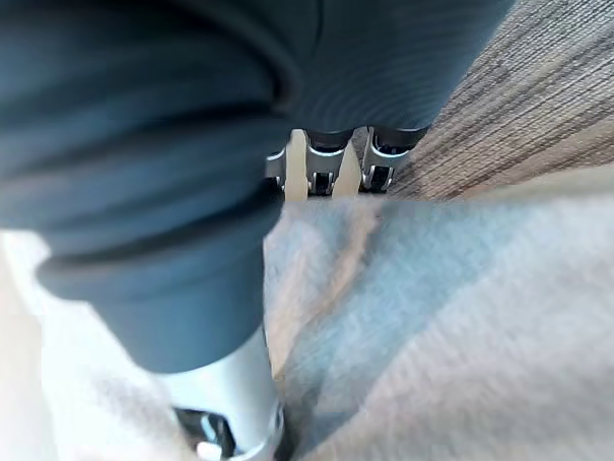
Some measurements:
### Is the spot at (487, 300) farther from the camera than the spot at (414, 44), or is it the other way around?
the spot at (487, 300)

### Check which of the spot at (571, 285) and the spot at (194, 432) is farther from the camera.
the spot at (571, 285)

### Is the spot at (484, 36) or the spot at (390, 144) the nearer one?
the spot at (484, 36)

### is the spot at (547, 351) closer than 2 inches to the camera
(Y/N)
N

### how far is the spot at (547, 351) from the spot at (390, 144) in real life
3.1 inches

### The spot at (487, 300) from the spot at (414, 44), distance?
2.8 inches

